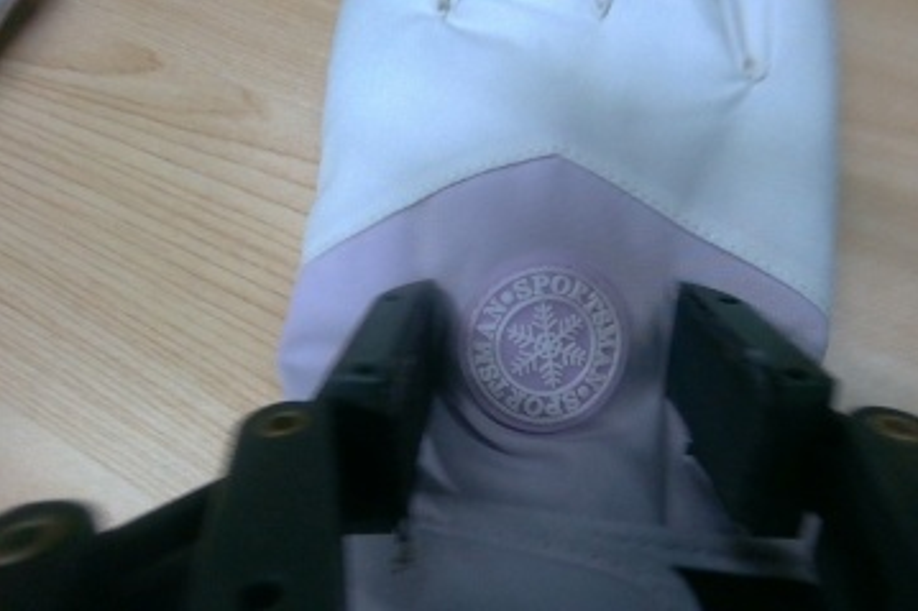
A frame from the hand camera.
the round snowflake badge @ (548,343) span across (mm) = 26
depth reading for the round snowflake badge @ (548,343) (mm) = 95
